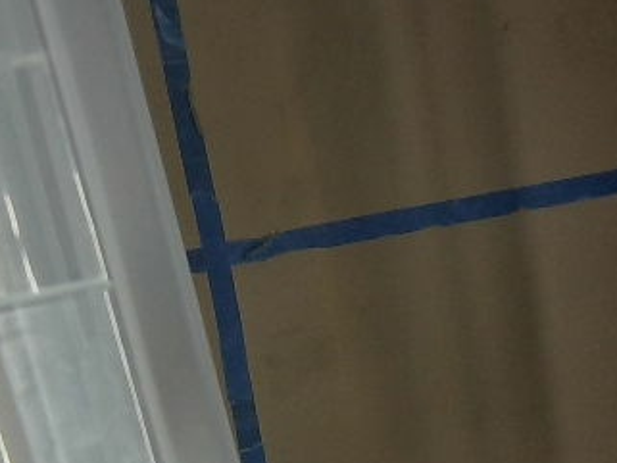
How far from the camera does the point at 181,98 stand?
340mm

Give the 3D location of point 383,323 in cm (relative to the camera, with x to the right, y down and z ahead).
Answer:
(3.1, 3.8, 36.6)

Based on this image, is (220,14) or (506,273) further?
(506,273)

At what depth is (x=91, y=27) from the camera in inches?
8.26

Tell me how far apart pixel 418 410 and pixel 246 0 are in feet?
0.590

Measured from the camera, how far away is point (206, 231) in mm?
352

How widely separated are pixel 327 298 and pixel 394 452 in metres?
0.075

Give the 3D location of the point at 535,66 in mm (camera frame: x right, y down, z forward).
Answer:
(86, -63, 351)

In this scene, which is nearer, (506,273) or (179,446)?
(179,446)

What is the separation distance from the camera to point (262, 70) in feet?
1.120

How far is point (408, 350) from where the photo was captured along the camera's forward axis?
1.212ft

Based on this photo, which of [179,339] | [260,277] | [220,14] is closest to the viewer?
[179,339]

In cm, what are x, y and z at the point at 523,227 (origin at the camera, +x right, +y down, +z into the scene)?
(8.6, -0.1, 36.4)

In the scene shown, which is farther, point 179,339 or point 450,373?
point 450,373

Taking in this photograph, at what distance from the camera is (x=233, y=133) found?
34.5 cm

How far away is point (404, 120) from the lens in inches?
13.80

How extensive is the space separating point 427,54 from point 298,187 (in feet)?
0.229

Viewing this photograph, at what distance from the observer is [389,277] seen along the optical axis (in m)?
0.363

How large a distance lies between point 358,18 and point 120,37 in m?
0.155

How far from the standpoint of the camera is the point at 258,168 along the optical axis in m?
0.349

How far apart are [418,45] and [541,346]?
13.4cm

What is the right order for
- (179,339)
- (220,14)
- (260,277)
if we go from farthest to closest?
(260,277)
(220,14)
(179,339)

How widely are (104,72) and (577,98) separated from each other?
21.4 cm
